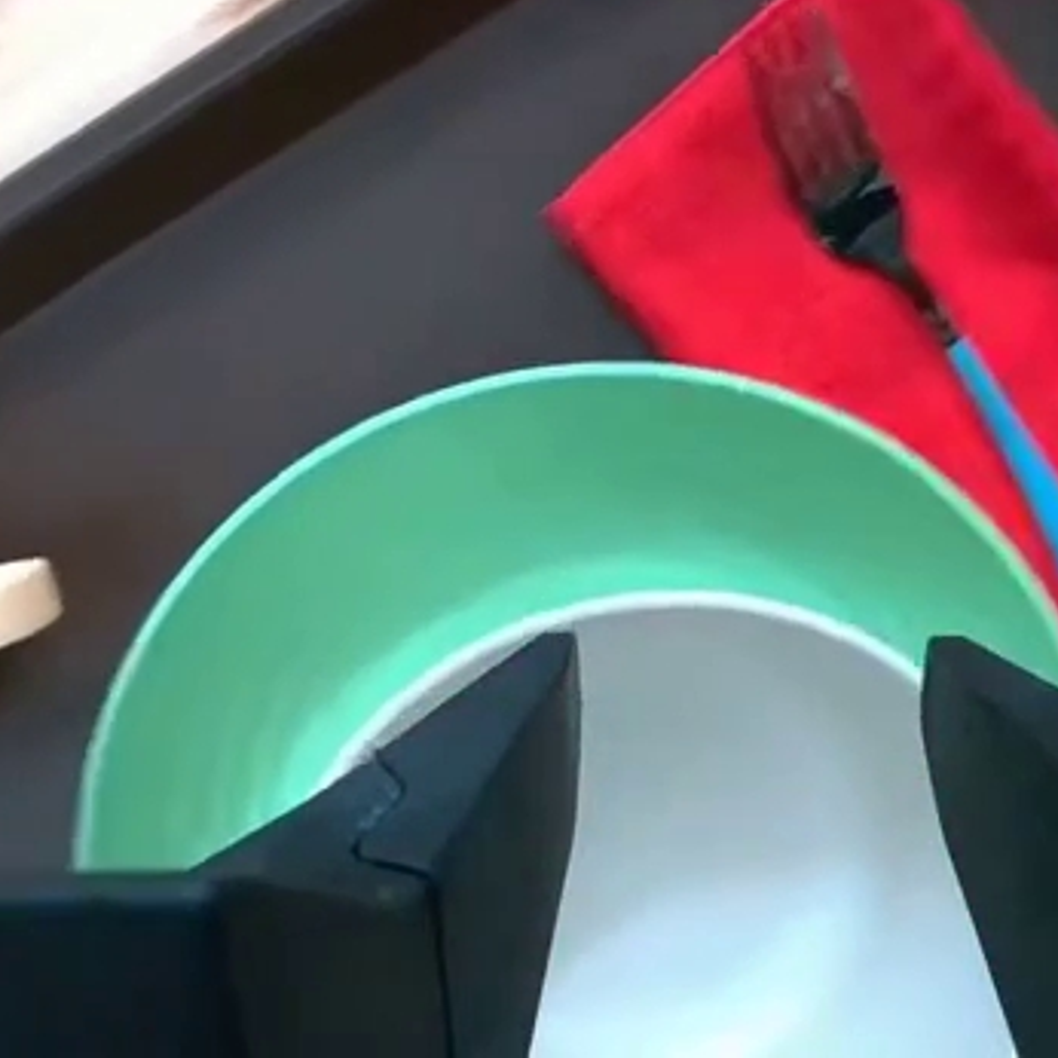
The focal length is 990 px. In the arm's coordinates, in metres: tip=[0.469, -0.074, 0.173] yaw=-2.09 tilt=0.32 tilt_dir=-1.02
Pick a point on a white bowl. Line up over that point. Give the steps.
White bowl: at (762, 937)
Spot straight below the gripper: (658, 580)
Error right in the image ~ 0.037 m
Error up in the image ~ -0.110 m
Image right, in the arm's axes = (cos(yaw), sin(yaw)) = (cos(-2.09), sin(-2.09)) = (-0.496, -0.868)
Image up, in the arm's axes = (-sin(yaw), cos(yaw)) = (0.868, -0.496)
Move = error right * image right + error up * image up = 0.037 * (-0.496, -0.868) + (-0.110) * (0.868, -0.496) = (-0.114, 0.022) m
Target = tip + move = (0.469, -0.074) + (-0.114, 0.022) = (0.355, -0.052) m
Length of the move = sqrt((-0.114)**2 + 0.022**2) = 0.116 m
Lined up before the move (within 0.02 m)? 0.116 >= 0.02, so no
